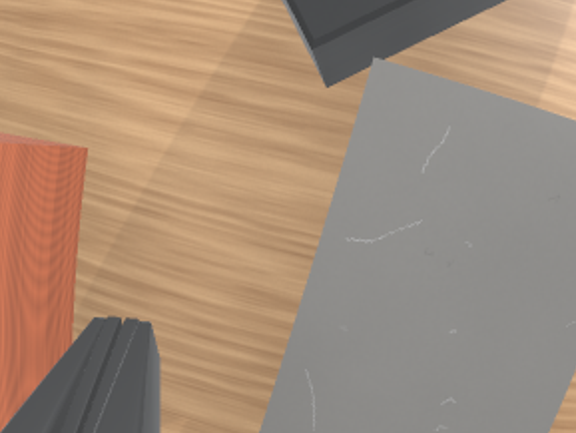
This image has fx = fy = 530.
By my estimate, the block at column 431, row 338 is 3 in from the camera.
From where the picture was taken, the point at column 54, row 218 is about 5 in away.
Of the point at column 8, row 240 and the point at column 429, row 202, the lower depth value goes to the point at column 429, row 202.
The distance between the lens and the point at column 116, row 130 is 5 in.
Along the camera's viewing axis, the point at column 120, row 98 is 5 in out.
The point at column 118, row 256 lies at roughly 5 in from the camera.
From where the picture was taken, the point at column 256, row 180 is about 5 in away.
